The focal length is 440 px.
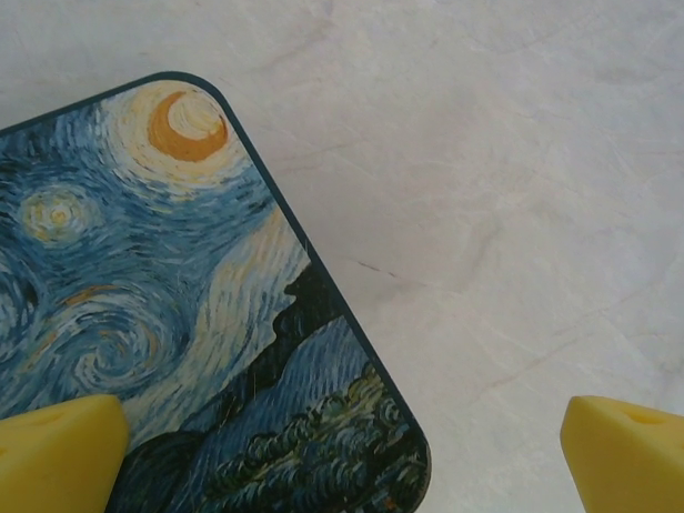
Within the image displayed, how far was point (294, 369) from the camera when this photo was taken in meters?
0.107

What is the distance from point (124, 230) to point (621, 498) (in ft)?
0.402

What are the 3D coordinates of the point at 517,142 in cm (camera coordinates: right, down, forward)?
(9.1, -5.9, 22.5)

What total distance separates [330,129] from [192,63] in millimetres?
69

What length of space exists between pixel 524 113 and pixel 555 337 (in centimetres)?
11.7

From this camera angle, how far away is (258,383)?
4.14 inches

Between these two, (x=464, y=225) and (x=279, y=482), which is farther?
(x=464, y=225)

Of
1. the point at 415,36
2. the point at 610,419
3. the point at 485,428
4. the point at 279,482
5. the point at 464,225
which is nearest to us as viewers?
the point at 610,419

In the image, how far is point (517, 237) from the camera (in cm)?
21.2

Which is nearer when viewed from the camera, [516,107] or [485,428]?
[485,428]

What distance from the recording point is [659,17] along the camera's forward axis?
269 mm

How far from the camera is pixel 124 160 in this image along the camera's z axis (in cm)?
11.8

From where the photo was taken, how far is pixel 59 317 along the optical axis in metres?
0.105

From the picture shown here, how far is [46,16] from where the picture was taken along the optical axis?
0.189m

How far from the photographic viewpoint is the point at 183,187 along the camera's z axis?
11.8 cm

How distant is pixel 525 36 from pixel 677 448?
23.9cm

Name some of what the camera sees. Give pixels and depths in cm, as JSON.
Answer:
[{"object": "Starry Night tin", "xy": [158, 321], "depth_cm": 10.7}]

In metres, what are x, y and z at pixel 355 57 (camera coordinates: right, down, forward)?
(0.007, -0.100, 0.217)
